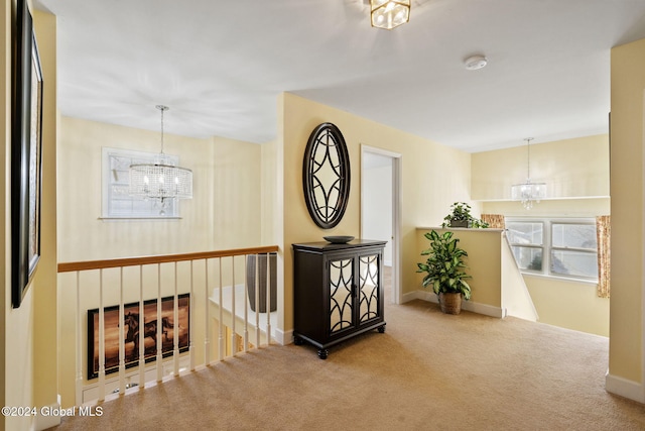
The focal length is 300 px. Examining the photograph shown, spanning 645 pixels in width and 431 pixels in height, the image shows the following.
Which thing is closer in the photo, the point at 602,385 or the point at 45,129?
the point at 45,129

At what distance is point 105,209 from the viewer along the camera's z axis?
3770 millimetres

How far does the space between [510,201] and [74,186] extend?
22.0 feet

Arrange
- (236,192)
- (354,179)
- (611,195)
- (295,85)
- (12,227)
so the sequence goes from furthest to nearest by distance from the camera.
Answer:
(236,192) → (354,179) → (295,85) → (611,195) → (12,227)

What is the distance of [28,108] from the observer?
46.5 inches

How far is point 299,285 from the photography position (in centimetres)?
287

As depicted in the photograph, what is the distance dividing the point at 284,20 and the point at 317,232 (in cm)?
192

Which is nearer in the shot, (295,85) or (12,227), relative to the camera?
(12,227)

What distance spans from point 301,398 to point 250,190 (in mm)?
3422

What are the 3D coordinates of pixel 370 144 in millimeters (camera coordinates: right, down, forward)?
(588, -867, 3721)

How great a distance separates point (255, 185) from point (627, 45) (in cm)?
432

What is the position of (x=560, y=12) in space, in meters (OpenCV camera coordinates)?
(1.38, -1.17, 1.75)

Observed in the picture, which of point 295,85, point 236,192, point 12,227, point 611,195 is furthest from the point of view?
point 236,192

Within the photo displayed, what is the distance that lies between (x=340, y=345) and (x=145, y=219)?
307cm

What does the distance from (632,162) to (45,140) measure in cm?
371

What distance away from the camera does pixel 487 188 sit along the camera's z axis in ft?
17.7

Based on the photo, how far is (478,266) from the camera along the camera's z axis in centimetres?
378

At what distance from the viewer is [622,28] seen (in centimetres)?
191

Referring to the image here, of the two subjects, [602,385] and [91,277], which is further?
[91,277]

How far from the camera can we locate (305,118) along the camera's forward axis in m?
3.03

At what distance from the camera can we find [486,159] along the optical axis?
5.42 metres

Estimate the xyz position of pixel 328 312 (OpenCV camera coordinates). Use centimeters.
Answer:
(5, 85, 265)

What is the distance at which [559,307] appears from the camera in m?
5.13
